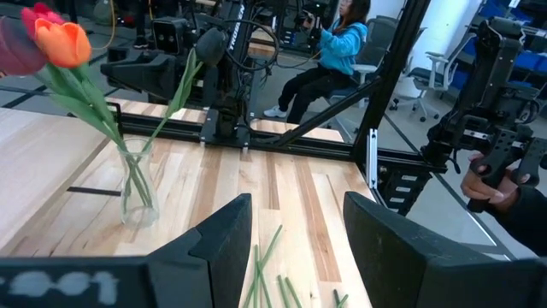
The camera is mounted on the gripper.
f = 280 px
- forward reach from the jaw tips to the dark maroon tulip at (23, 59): 16.1 cm.
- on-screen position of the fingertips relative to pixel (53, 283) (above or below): Above.
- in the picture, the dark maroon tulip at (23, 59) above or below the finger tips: Above.
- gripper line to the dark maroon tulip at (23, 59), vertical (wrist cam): Up: 5.3 cm.
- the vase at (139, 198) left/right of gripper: Left.
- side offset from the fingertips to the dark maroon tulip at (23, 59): Left: 23.4 cm.
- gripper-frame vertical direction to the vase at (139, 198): Down.
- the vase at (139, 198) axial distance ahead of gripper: 32.8 cm.
